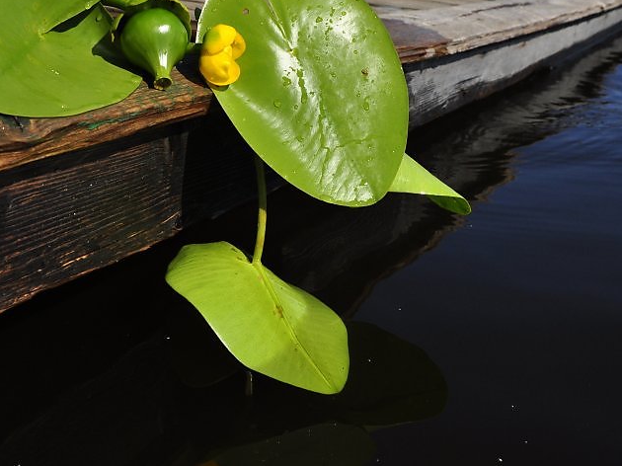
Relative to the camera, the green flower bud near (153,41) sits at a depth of 26 inches.
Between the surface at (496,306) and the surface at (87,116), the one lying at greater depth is the surface at (496,306).
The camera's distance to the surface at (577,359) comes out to 27 inches.
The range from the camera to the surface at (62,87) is 24 inches.
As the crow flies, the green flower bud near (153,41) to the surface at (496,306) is 13 inches.
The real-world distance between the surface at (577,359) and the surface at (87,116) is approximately 15 inches.
